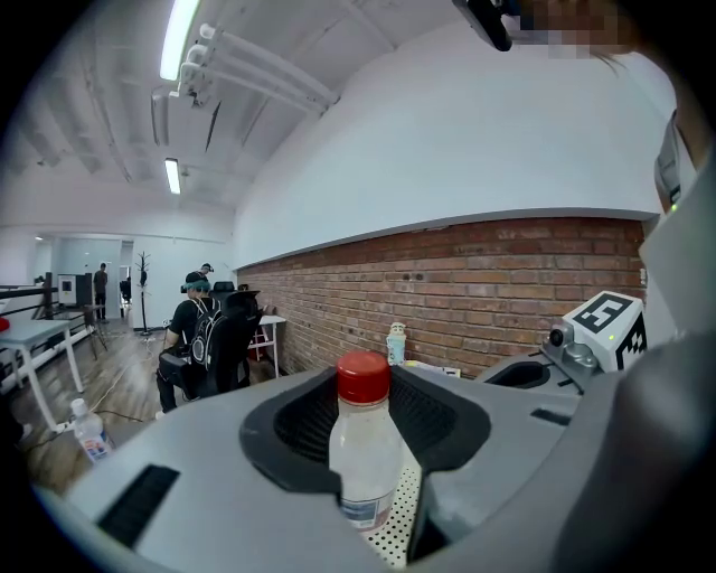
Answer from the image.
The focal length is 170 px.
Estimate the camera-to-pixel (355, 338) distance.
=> 109.1 cm
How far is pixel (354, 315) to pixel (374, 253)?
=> 41.9 cm
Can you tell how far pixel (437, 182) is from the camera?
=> 61.7 cm
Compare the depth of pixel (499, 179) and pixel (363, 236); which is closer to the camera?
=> pixel (499, 179)
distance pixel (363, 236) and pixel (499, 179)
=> 69.8 cm
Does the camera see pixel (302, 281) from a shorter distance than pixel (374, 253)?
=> no
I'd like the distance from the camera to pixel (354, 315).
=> 109.8 cm
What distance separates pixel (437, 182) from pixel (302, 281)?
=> 131.4 cm
